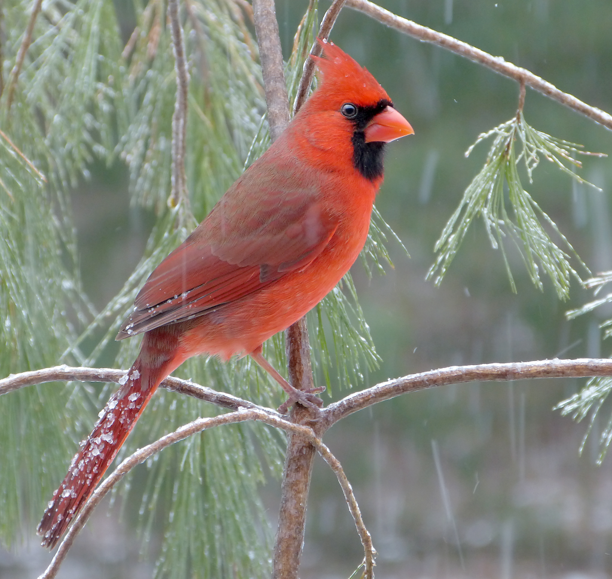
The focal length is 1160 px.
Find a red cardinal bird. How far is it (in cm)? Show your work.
Location: (251, 259)
Edges: (38, 530), (383, 90)
Apparent span = sqrt((383 - 38)**2 + (530 - 90)**2) = 559 px
Real span ~ 21.5 cm
Distance = focal length * real span / apparent span = 1160 * 21.5 / 559 = 44.6 cm
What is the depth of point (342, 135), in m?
0.454
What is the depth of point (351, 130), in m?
0.453
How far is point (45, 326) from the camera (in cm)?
45.7
